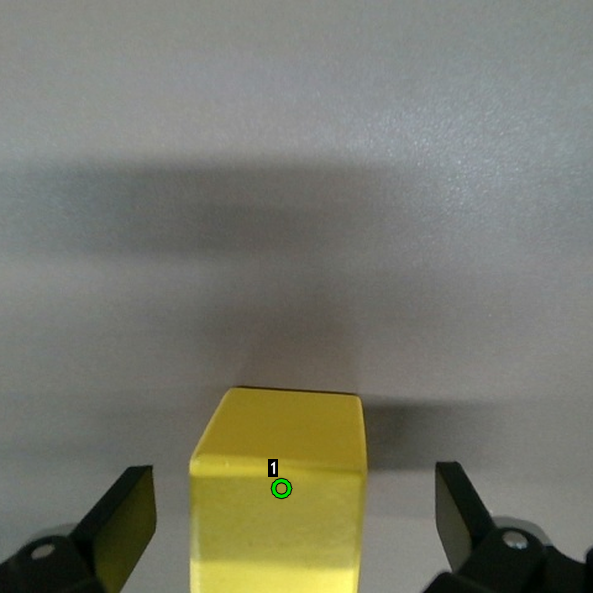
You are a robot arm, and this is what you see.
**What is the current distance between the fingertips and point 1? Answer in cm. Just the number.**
3

